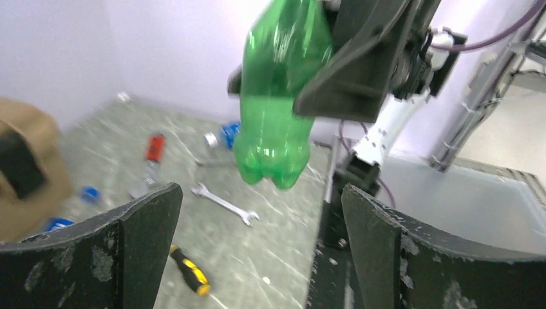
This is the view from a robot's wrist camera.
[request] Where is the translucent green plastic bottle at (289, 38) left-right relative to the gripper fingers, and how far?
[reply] Right: 1.6 centimeters.
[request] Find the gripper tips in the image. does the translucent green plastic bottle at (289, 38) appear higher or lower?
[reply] Higher.
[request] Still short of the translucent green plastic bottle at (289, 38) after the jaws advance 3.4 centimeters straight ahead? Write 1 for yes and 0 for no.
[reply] 1
